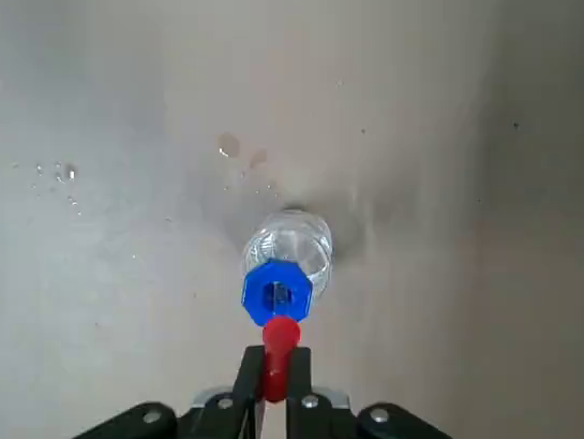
Prompt: depth from camera for the red dropper bulb
Answer in millimetres. No need to be exact. Say it as you would aloud.
Response: one hundred sixty millimetres

Prompt: Where is the red dropper bulb vertically relative to where my hand is pointing, in the wrist camera image (millimetres)? No need to be exact. Say it as you would aloud.
Response: up: twelve millimetres

